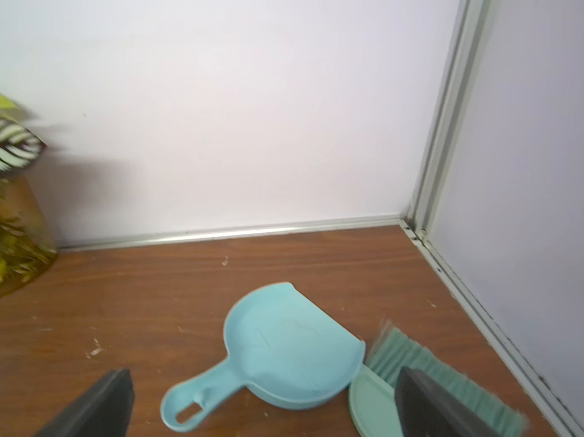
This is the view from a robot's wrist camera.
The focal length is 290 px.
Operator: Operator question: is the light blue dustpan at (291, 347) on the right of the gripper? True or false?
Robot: true
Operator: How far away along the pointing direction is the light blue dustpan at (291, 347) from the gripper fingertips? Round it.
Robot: about 17cm
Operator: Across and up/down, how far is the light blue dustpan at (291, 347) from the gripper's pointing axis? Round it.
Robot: right: 4cm, down: 17cm
